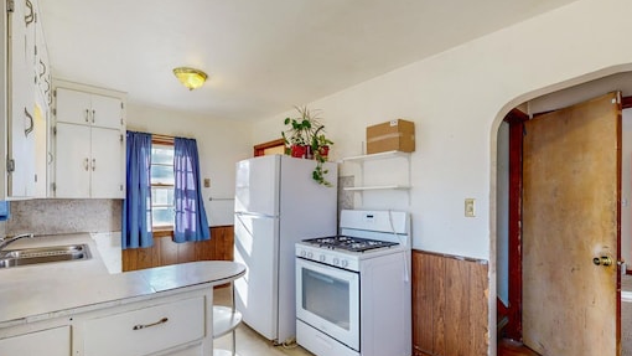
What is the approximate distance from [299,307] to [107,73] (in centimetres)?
279

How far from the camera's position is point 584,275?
2.17 m

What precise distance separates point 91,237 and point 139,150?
1135 mm

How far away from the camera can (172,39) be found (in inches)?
92.6

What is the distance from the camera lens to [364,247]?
2.41 metres

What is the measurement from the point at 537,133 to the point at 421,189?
116cm

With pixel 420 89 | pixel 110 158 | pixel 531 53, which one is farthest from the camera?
pixel 110 158

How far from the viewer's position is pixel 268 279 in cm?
281

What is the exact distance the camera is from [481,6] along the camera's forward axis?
1.91m

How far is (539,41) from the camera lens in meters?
1.99

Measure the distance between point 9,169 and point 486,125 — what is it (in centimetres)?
259

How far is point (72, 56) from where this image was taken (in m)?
2.68

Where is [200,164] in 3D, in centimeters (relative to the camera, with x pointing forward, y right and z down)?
(443, -161, -18)

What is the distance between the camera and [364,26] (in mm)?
2151

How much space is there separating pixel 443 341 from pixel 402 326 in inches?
12.5

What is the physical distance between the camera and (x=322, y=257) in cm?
246

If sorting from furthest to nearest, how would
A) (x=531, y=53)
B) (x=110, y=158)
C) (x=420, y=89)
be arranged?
(x=110, y=158) > (x=420, y=89) > (x=531, y=53)

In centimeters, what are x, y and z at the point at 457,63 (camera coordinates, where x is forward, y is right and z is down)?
(241, 109, -86)

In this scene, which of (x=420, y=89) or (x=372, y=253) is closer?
(x=372, y=253)

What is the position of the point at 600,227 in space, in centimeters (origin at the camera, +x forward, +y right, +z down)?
(210, 198, 35)

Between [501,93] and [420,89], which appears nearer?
[501,93]

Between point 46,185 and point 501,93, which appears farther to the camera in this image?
point 46,185

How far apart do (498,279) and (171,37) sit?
3569 mm
